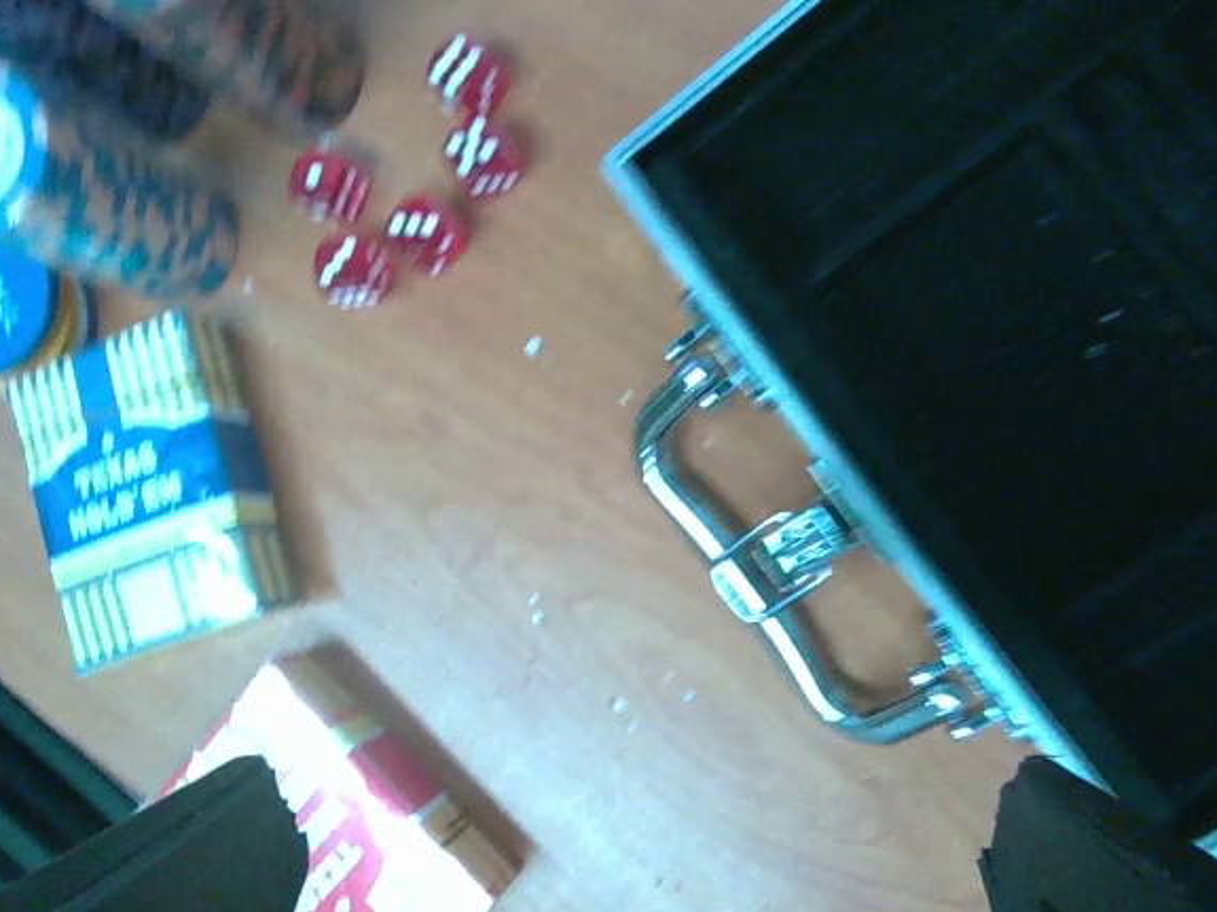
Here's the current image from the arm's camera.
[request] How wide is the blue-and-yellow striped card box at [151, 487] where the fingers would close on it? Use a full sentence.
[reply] Side to side, the width of the blue-and-yellow striped card box at [151, 487] is about 3 inches.
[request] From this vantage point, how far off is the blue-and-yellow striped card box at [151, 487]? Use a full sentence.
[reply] Seen from the camera, the blue-and-yellow striped card box at [151, 487] lies at a depth of 9 inches.
